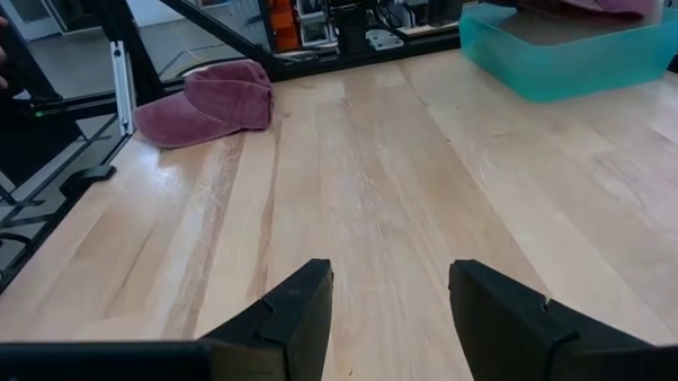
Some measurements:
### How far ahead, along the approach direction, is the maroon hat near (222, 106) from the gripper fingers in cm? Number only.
40.4

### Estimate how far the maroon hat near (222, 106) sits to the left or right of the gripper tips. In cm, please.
left by 18.9

